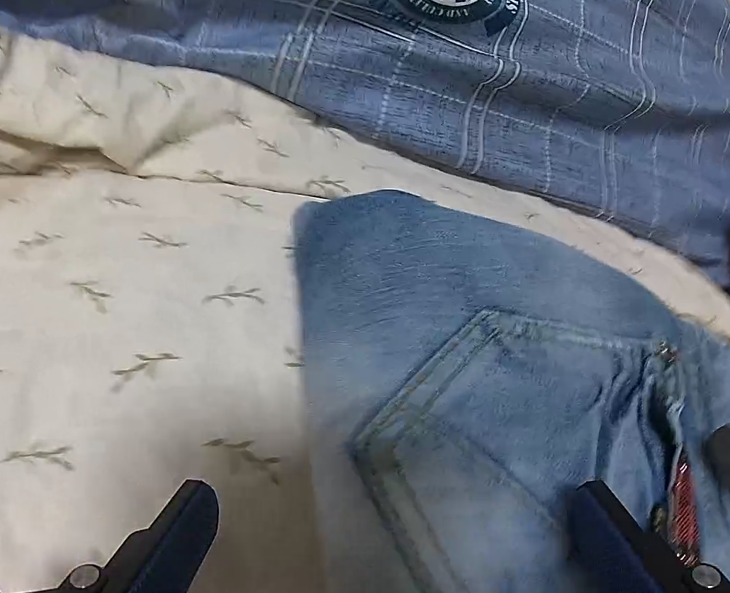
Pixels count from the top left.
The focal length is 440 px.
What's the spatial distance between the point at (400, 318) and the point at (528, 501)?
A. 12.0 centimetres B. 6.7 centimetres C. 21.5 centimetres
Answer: B
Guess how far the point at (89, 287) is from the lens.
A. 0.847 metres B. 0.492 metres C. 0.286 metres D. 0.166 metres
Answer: D
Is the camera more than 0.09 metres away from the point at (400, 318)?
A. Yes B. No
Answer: A
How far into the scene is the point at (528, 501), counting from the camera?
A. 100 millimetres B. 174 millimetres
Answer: A
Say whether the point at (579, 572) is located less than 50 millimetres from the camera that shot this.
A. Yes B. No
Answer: B
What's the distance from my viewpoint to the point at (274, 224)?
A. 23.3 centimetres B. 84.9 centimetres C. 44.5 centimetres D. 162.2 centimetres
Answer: A
